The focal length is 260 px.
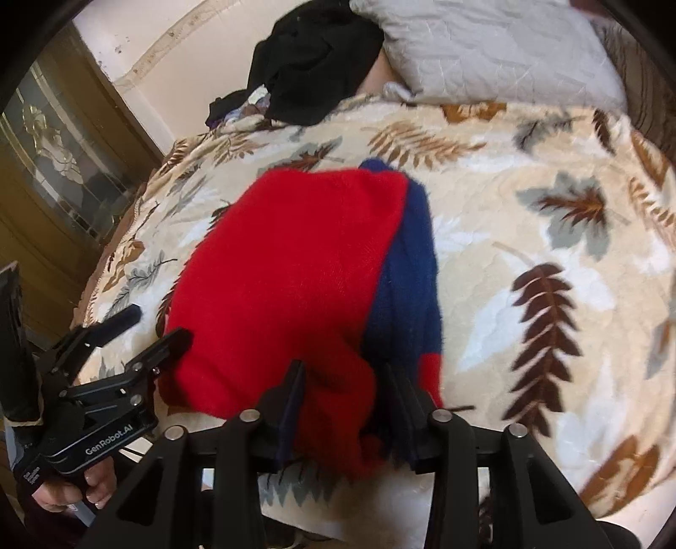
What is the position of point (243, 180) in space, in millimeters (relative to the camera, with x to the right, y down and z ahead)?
(-168, -198, 384)

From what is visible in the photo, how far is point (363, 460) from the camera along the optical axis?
93mm

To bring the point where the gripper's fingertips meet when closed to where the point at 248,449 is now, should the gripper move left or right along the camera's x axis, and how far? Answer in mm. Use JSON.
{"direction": "left", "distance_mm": 27}

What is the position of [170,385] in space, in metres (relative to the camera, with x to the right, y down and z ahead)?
(-0.122, 0.062, 0.146)

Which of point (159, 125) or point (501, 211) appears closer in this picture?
point (501, 211)

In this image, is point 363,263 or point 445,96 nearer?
point 363,263

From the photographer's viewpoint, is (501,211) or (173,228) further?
(173,228)

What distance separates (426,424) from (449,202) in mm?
229

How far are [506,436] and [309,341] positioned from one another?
10.2 cm

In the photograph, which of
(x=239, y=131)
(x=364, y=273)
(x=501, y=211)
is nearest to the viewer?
(x=364, y=273)

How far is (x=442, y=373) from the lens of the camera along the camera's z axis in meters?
0.15

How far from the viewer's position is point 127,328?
0.17 meters

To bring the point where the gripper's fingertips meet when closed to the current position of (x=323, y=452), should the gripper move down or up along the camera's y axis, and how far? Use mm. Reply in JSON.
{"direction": "down", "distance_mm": 30}

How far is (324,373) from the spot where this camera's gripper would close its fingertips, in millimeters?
13

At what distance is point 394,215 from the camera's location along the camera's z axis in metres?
0.18

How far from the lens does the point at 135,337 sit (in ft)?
0.86

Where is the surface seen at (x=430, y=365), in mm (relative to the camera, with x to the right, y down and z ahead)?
(46, 36, 129)

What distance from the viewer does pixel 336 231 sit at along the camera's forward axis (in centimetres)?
18.2

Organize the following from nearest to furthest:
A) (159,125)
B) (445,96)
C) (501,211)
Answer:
(501,211) < (445,96) < (159,125)

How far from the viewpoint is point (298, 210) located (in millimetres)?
204

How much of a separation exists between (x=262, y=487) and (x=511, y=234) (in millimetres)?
297

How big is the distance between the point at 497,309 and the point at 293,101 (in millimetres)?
580

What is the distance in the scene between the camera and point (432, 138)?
0.30 metres

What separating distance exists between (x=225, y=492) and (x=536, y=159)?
15.82 inches

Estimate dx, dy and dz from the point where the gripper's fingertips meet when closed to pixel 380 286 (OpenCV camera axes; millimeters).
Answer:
(21, -43, 23)

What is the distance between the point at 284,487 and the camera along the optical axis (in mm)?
148

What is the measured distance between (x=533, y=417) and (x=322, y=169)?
36.3cm
